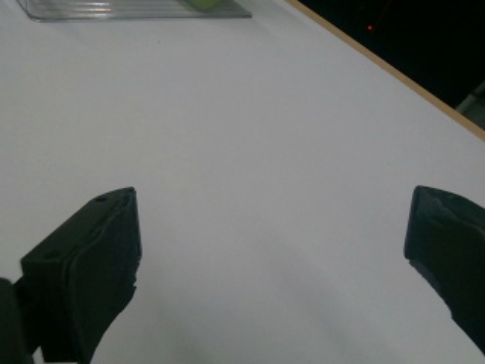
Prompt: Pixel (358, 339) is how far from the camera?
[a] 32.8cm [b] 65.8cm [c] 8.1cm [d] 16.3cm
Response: d

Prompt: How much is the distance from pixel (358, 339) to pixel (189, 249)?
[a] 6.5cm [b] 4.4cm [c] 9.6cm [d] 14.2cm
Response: c

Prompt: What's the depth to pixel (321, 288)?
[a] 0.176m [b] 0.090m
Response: a

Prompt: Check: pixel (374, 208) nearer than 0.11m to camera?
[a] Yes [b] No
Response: b

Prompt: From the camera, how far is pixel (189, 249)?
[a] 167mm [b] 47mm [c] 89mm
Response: a

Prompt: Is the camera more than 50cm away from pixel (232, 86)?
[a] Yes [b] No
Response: b

